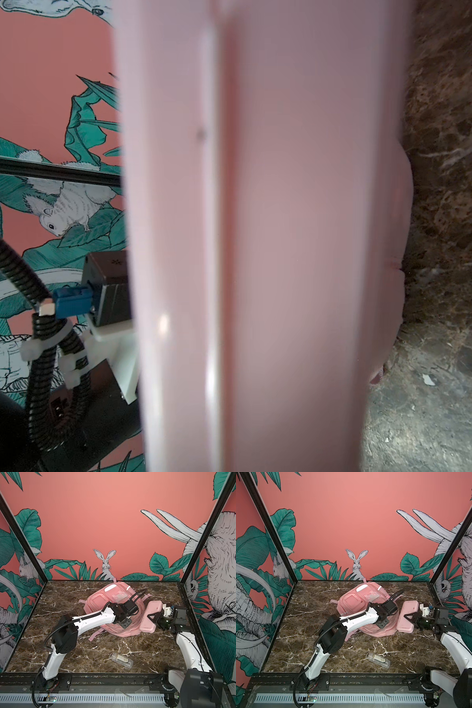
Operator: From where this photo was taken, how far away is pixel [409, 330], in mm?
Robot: Approx. 185mm
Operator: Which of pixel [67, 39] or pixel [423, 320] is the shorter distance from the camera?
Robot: Pixel [423, 320]
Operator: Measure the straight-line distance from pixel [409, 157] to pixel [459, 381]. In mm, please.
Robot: Approx. 145mm
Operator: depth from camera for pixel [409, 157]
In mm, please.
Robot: Approx. 190mm
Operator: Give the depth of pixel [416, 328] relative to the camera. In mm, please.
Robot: Approx. 181mm
